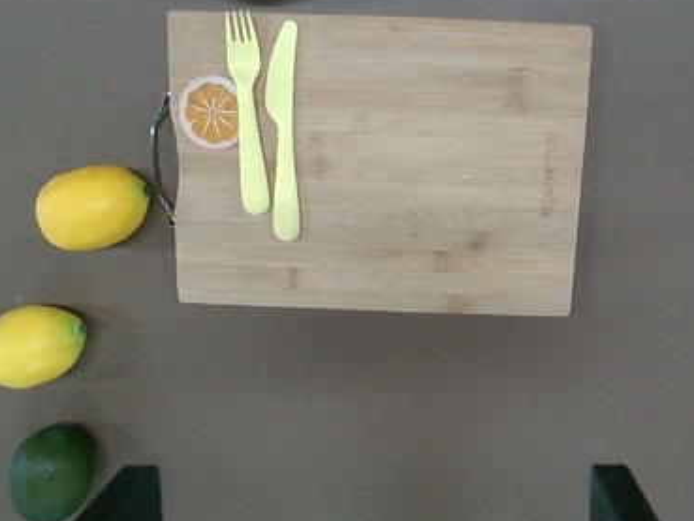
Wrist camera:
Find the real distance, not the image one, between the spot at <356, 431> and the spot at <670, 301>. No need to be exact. Around 0.30 m, point to point.
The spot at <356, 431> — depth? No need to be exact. Looks like 0.66 m.
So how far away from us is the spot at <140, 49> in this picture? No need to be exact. That's 0.59 m.
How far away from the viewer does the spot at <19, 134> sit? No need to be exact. Approximately 0.62 m.
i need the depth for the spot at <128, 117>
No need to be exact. The depth is 0.60 m.
